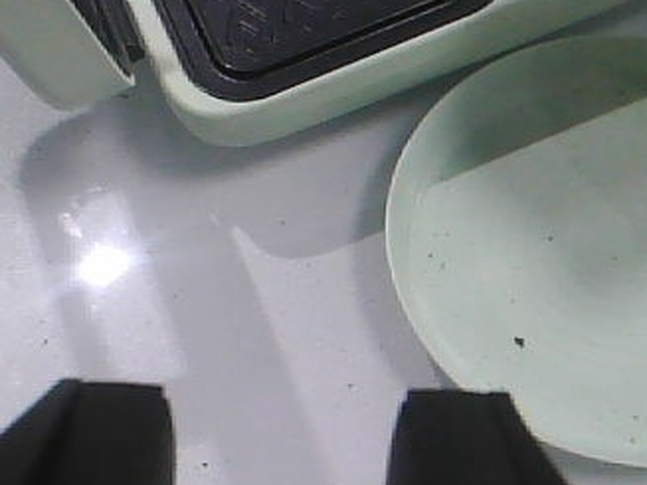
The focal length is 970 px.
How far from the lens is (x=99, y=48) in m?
0.305

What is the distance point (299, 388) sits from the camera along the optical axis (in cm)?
37.8

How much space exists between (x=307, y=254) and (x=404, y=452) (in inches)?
11.68

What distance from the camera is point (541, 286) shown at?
38.4 centimetres

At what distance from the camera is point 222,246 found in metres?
0.409

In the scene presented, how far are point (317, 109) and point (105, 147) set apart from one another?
109 mm

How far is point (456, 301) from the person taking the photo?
384mm

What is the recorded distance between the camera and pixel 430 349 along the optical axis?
14.12 inches

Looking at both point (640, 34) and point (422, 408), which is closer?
point (422, 408)

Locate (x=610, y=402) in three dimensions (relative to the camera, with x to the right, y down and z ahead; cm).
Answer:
(10.5, 5.9, 36.2)

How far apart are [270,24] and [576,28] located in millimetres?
143

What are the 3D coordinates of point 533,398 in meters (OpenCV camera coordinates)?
(0.078, 0.058, 0.364)

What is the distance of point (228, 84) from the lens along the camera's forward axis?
37.7 cm

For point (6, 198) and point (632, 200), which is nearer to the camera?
point (632, 200)

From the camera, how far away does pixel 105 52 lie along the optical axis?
0.310m

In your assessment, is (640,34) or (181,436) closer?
(181,436)

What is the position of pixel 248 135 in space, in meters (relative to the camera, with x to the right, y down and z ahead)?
(-0.030, -0.043, 0.384)

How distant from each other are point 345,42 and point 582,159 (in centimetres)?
11.2

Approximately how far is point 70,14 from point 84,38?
0.012 meters

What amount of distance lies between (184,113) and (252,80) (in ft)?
0.096

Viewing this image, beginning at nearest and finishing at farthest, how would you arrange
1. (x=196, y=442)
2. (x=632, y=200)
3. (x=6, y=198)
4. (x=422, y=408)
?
(x=422, y=408), (x=196, y=442), (x=632, y=200), (x=6, y=198)

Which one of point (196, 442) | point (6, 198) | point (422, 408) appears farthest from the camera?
point (6, 198)

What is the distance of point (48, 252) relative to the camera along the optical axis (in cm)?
41.4
